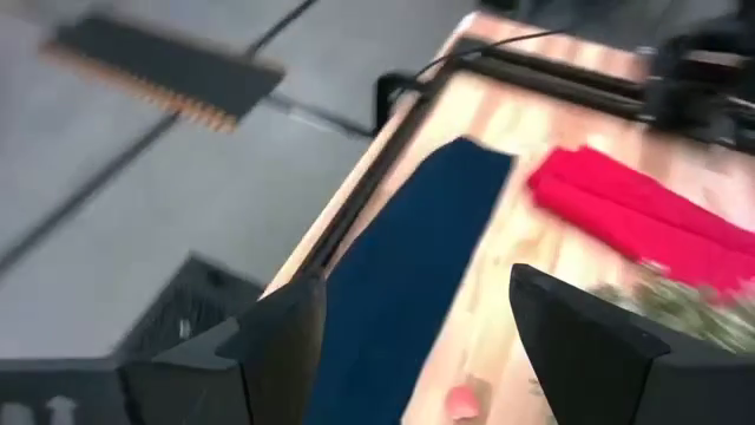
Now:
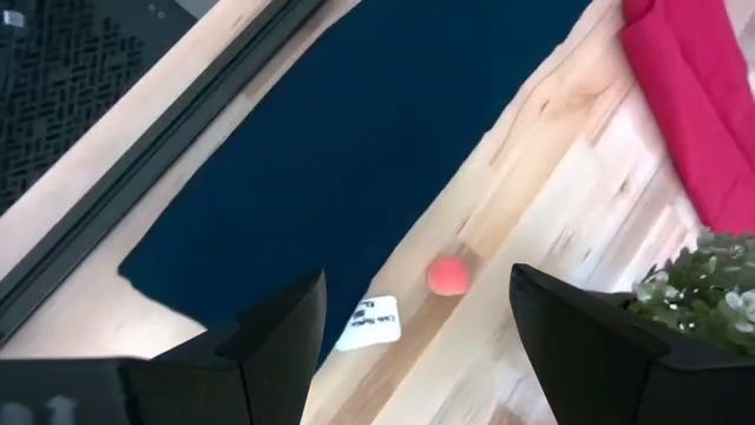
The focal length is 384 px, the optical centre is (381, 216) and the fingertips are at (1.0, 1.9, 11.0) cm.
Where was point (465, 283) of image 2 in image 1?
[480, 407]
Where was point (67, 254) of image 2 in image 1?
out of view
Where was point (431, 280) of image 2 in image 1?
[449, 409]
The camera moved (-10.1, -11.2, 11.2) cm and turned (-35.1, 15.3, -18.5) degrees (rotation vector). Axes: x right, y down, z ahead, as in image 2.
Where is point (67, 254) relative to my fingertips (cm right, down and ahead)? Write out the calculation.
In image 1: out of view, so can't triangulate
Depth by eye: about 21.4 cm
Right of the camera: about -17.8 cm
Down from the camera: about 2.1 cm
From the fingertips = (right, down, depth) - fingertips = (-17.8, 2.1, 21.4) - (1.0, 1.9, 11.0) = (-18.8, 0.2, 10.4) cm
If I closed now, would that point be between the fingertips? no
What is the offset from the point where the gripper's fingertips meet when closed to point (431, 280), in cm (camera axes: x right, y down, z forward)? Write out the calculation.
In image 1: (449, 409)
Lens distortion: small
Corrected for the turn = (449, 409) rotated by (35.1, -15.3, 18.5) degrees = (321, 156)
Shift in y = 156 - 280 = -124 px
Pixels from centre = 156 - 216 = -60 px
Depth = (focal length * move down - pixels from centre * move ahead) / shift = (384 * (-11.2) - (-60) * 11.2) / (-124) = (-4300.8 - (-672)) / (-124) = -3628.8 / (-124) = 29.3 cm
Right of the camera = (x - centre x) * depth / focal length = (431 - 381) * 29.3 / 384 = 3.8 cm
Down from the camera = (y - centre y) * depth / focal length = (280 - 216) * 29.3 / 384 = 4.9 cm
From the fingertips = (right, down, depth) - fingertips = (3.8, 4.9, 29.3) - (1.0, 1.9, 11.0) = (2.8, 3.0, 18.3) cm
If I closed now, would that point be between the fingertips? no
